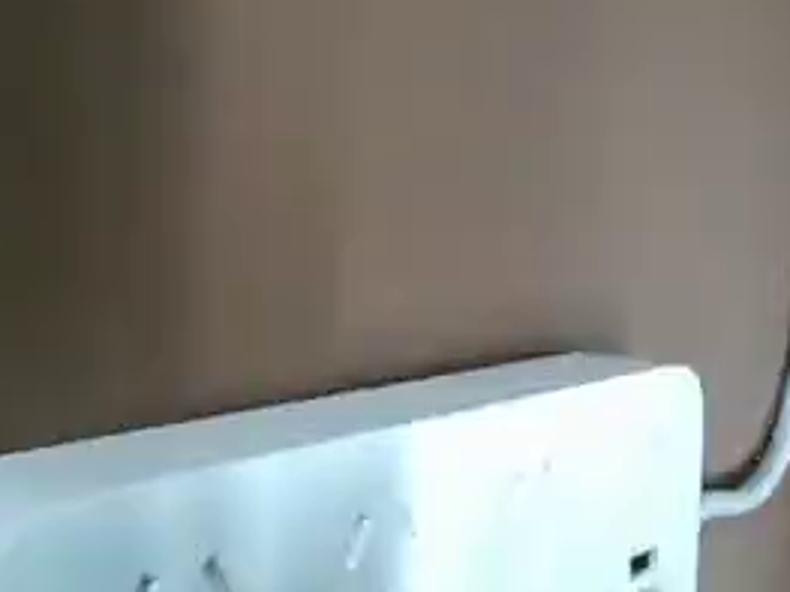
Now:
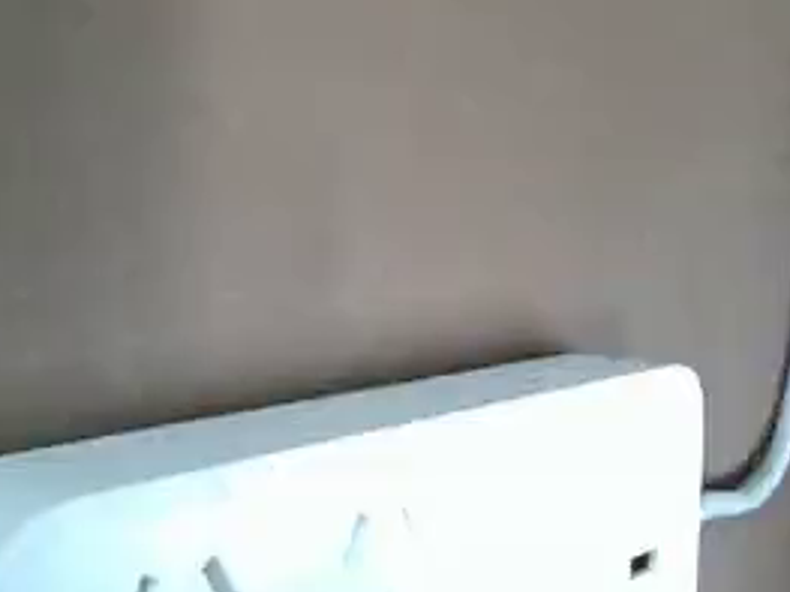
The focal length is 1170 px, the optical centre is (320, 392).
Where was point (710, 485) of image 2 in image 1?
[710, 484]
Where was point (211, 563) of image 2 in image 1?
[210, 562]
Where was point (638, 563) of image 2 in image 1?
[637, 562]
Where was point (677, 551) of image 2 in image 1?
[676, 550]
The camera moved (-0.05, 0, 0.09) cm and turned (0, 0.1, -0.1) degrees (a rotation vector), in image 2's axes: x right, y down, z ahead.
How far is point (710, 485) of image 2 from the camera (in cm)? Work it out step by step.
Match in image 1: (710, 484)
Lens distortion: small
With the camera's turn undone = (710, 484) rotated by (0, -0.1, 0.1) degrees = (708, 485)
Parallax in x = 708 − 710 = -2 px, too small to triangulate
Estimated depth ≈ 33.7 cm
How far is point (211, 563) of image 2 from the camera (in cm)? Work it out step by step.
Match in image 1: (210, 562)
Lens distortion: small
With the camera's turn undone = (210, 562) rotated by (0, -0.1, 0.1) degrees = (208, 562)
Parallax in x = 208 − 211 = -3 px, too small to triangulate
Estimated depth ≈ 15.6 cm
